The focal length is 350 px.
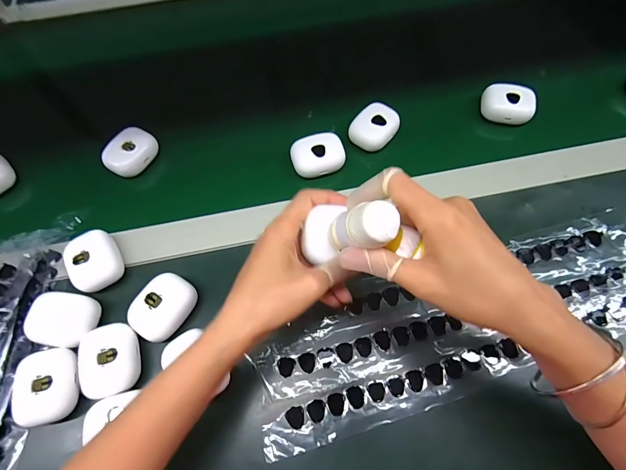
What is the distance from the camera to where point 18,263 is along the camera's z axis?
0.345 meters

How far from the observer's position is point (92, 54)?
640 mm

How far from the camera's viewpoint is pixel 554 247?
353 millimetres

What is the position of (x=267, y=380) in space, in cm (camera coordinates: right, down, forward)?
(-4.0, 12.8, 30.6)

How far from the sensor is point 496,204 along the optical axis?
36.6 centimetres

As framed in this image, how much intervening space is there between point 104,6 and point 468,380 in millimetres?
782

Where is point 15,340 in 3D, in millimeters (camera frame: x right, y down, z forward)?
(-268, 95, 314)

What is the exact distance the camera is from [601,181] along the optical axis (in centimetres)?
37.5

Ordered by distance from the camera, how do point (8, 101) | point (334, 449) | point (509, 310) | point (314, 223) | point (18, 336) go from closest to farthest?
point (509, 310) < point (314, 223) < point (334, 449) < point (18, 336) < point (8, 101)

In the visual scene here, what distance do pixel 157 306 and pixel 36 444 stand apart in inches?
5.93

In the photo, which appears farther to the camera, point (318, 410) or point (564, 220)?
point (564, 220)

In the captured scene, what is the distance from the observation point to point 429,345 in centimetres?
31.7

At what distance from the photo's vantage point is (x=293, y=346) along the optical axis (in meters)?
0.319

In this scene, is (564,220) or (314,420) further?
(564,220)

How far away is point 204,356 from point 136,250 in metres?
0.204

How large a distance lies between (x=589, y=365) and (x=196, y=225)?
1.147ft

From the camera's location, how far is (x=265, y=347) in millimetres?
320

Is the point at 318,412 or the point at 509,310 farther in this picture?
the point at 318,412

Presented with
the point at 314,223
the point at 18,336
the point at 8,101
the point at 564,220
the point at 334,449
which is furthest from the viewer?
the point at 8,101

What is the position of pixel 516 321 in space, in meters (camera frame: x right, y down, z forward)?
(0.108, 0.046, 0.186)

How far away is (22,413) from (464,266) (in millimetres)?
352

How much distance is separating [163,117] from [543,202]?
494mm

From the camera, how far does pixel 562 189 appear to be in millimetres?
377
